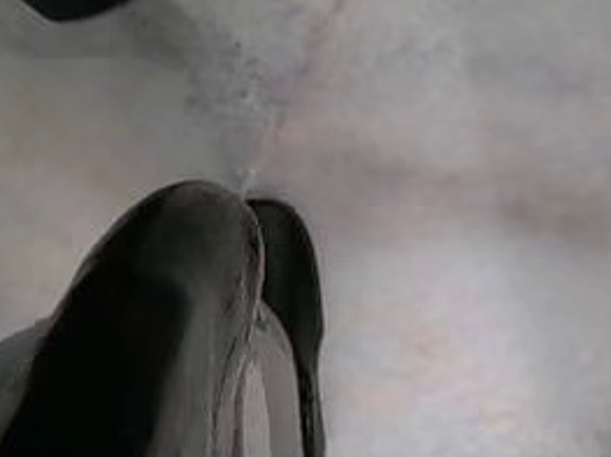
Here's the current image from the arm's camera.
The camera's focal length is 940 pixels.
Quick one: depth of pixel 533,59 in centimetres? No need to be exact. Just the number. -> 59
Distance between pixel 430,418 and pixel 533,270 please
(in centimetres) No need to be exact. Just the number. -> 12
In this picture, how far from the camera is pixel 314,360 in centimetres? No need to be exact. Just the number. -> 60
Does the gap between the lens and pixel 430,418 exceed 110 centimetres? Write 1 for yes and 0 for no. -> 0
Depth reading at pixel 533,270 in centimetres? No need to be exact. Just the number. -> 61
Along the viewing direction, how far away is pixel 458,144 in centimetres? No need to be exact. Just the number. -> 60
